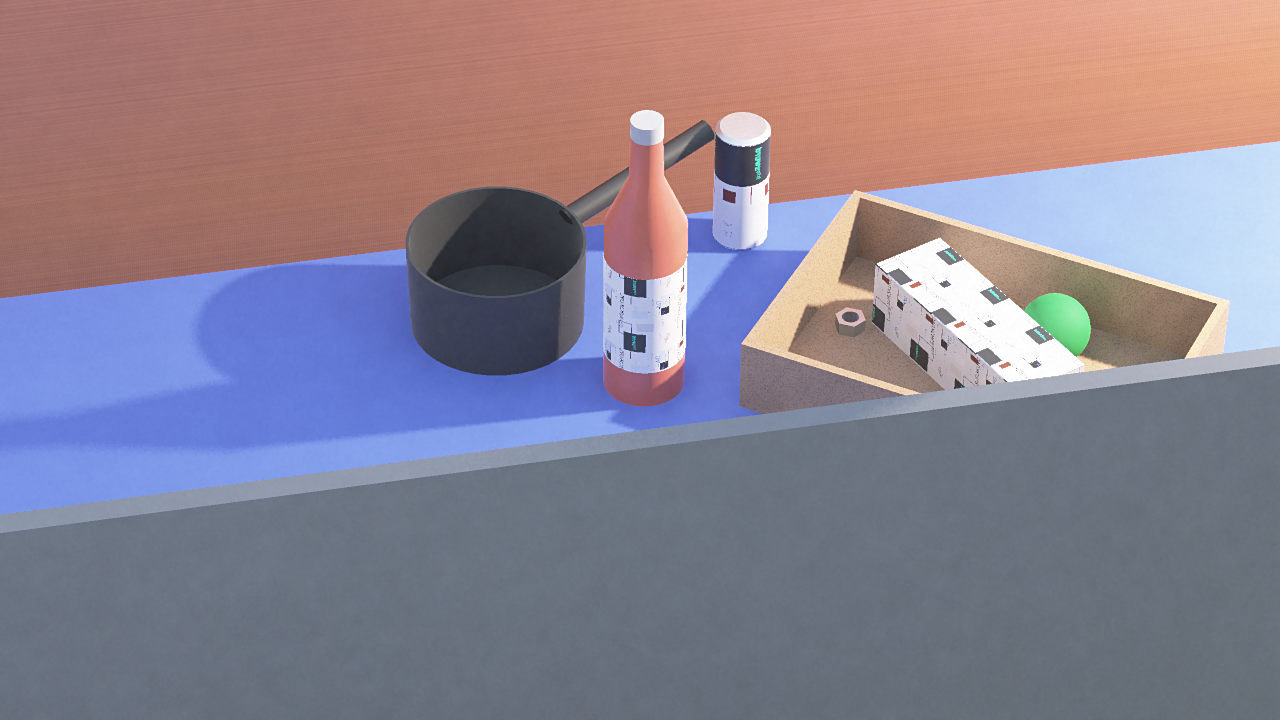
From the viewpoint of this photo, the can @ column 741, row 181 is 391 cm away.
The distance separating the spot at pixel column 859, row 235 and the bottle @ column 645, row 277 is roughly 33 cm.
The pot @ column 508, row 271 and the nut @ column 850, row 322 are 34 cm apart.
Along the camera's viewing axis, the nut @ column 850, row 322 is 386 cm out.
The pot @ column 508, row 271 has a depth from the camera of 394 cm.
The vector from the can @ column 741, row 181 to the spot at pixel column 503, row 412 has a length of 34 cm.
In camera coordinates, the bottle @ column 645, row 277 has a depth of 369 cm.
